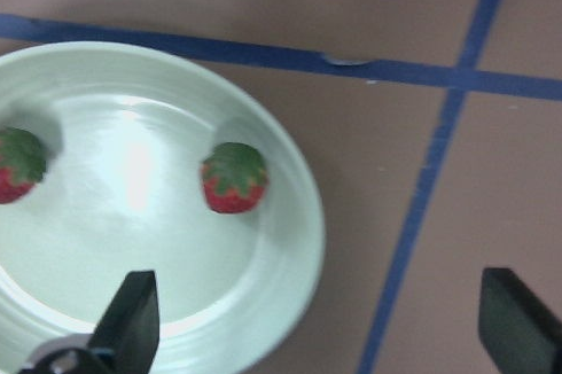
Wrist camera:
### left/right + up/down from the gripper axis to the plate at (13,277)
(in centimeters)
The sideways and vertical offset from the gripper's axis to the plate at (13,277) is 14.9 centimeters left and 4.9 centimeters down.

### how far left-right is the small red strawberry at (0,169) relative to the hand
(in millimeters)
I need to move sideways to line up with the small red strawberry at (0,169), and the move is 125 millimeters left.

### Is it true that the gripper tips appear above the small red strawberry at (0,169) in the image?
No.

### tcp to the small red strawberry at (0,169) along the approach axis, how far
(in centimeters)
Projected onto the approach axis, the distance from the fingertips to the small red strawberry at (0,169) comes to 6.0 centimeters.

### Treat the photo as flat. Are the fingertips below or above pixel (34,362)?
In the photo, the fingertips are above pixel (34,362).

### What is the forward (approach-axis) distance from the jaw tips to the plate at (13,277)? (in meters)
The along-axis distance from the fingertips to the plate at (13,277) works out to 0.102 meters.

